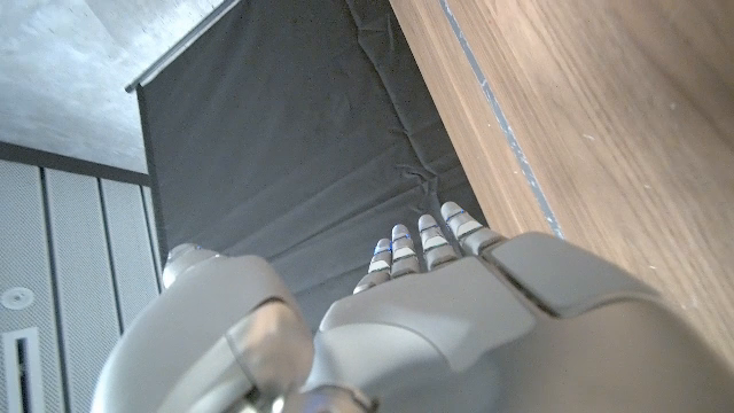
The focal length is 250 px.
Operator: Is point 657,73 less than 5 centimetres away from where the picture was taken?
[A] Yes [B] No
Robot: B
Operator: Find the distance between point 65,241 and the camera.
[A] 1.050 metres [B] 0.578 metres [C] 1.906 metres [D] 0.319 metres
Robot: A
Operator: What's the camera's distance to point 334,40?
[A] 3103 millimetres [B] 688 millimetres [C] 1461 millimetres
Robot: B
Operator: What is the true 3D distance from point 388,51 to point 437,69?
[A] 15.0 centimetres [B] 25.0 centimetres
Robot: B
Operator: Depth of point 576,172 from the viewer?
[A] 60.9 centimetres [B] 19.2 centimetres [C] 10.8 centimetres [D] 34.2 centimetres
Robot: B
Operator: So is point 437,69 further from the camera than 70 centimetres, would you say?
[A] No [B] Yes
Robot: A
